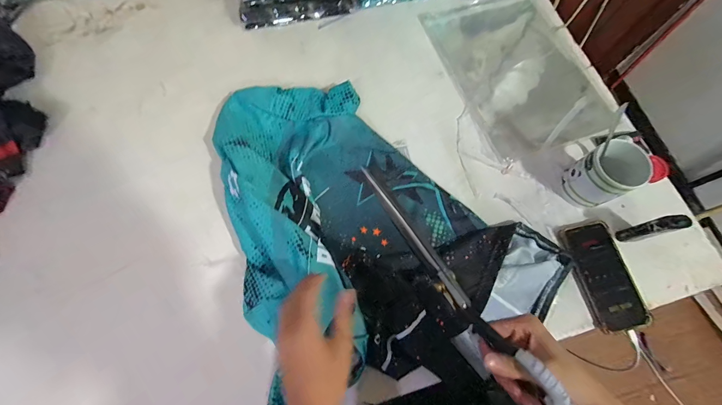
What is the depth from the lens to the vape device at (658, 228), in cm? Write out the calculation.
Opposite edges: (615, 236), (691, 218)
Physical span parallel to the image plane ≈ 12.0 cm
Apparent span = √((691 − 615)² + (236 − 218)²) = 78 px
Focal length ≈ 310 px
Depth = focal length × physical span ÷ apparent span = 310 × 12.0 ÷ 78 = 47.7 cm
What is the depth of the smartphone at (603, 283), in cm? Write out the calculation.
Opposite edges: (580, 225), (627, 330)
Physical span parallel to the image plane ≈ 18.2 cm
Apparent span = √((627 − 580)² + (330 − 225)²) = 115 px
Depth = focal length × physical span ÷ apparent span = 310 × 18.2 ÷ 115 = 49.1 cm
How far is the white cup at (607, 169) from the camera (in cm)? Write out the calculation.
Opposite edges: (563, 193), (649, 154)
Physical span parallel to the image plane ≈ 15.2 cm
Apparent span = √((649 − 563)² + (193 − 154)²) = 94 px
Depth = focal length × physical span ÷ apparent span = 310 × 15.2 ÷ 94 = 50.1 cm
